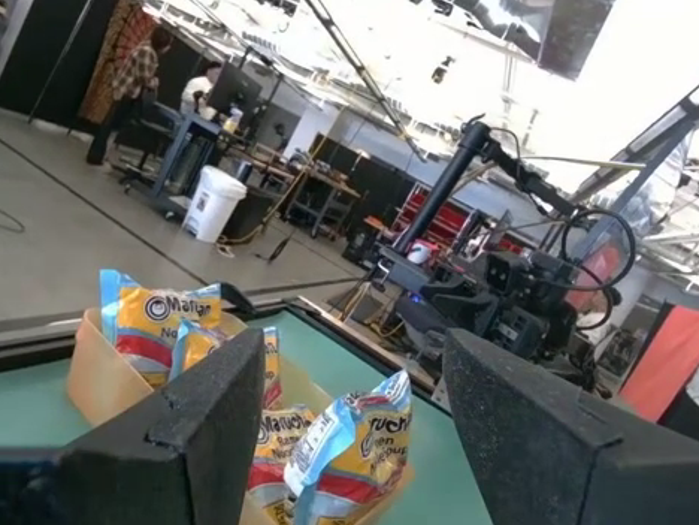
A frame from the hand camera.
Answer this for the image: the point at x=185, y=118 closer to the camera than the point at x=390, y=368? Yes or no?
no
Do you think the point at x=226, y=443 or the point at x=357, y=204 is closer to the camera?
point at x=226, y=443
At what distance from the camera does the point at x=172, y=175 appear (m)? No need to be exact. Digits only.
4.5
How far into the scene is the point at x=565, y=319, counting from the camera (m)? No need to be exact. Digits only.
0.7
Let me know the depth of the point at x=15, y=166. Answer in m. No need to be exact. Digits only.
3.5
